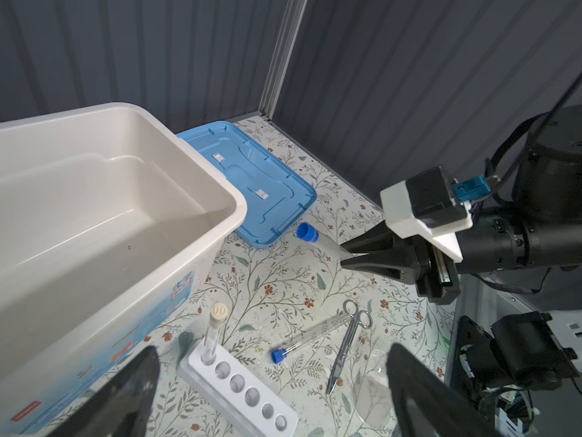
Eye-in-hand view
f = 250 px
> Would turning the camera left reduce the error in centring the white bin @ (81, 216)?
A. no
B. yes
B
> If you swept your gaze across the photo from one side edge to the other, which edge, right or left, should you start from to reach the white bin @ (81, 216) as early as possible?
A. right
B. left
B
